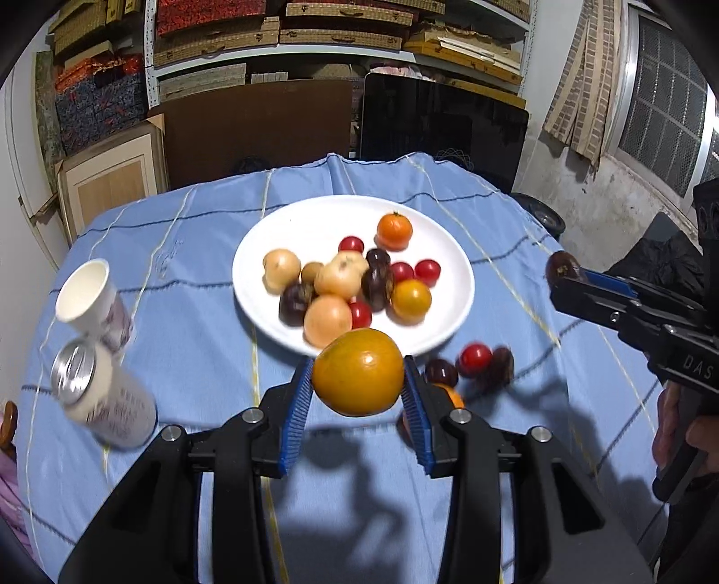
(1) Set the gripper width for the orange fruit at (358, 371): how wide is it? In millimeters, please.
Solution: About 36 mm.
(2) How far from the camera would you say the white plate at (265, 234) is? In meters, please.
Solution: About 0.314 m.
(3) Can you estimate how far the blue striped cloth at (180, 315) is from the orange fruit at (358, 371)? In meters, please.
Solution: About 0.244 m.
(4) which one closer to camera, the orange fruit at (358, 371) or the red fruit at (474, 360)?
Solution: The orange fruit.
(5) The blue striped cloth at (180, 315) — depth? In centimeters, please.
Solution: About 25.2 cm.
